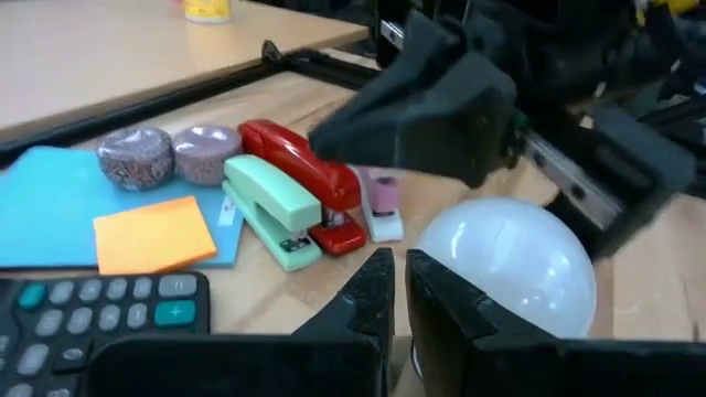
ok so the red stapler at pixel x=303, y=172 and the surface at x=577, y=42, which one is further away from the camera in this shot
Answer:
the red stapler at pixel x=303, y=172
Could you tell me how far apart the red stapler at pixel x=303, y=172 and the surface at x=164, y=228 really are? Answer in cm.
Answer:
~11.6 centimeters
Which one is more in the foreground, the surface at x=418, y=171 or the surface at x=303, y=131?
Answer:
the surface at x=418, y=171
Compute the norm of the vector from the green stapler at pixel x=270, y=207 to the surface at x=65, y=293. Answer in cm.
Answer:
~13.2 centimeters
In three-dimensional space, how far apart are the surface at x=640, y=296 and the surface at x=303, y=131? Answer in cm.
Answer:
~38.6 centimeters
